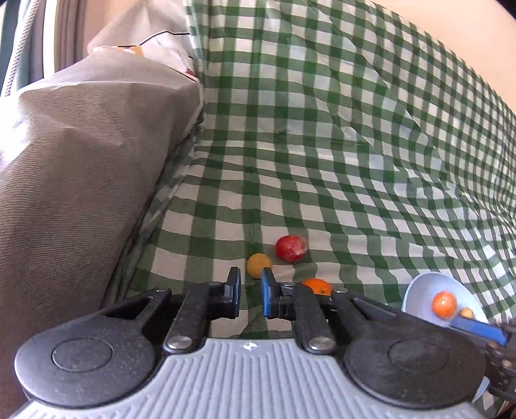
| width (the red plastic-wrapped fruit at (291, 248)) | 3.6 cm. |
| greater camera distance (the green checked cloth, the orange at (445, 303)) | The green checked cloth. |
| the small yellow fruit at (258, 261) to the green checked cloth at (348, 133) dist | 37.8 cm. |
| the small yellow fruit at (258, 261) depth from viewpoint | 24.0 cm. |
